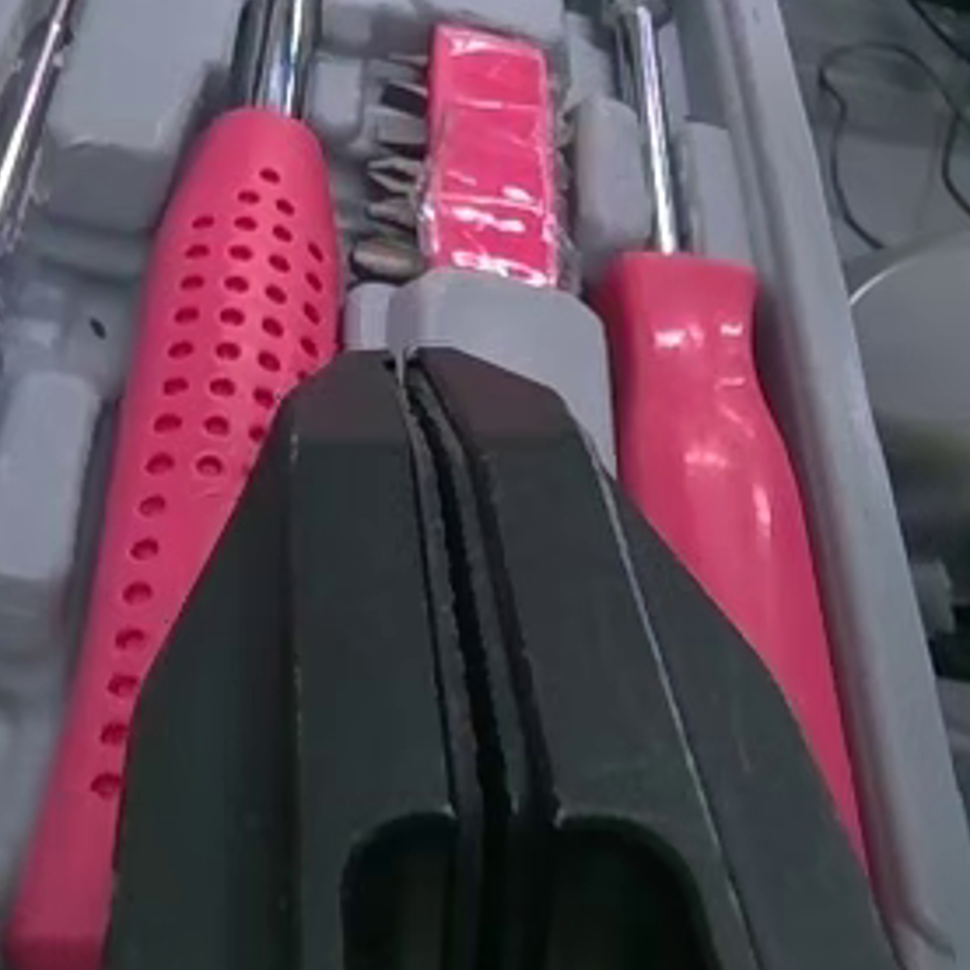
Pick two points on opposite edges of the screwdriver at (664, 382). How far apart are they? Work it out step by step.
Physical size ≈ 1.7 cm
Edges: (616, 392), (753, 364)
Size in the image = √((753 - 616)² + (392 - 364)²) = 140 px
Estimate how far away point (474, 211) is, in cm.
16.4
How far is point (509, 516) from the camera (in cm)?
7.0
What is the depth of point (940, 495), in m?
0.320
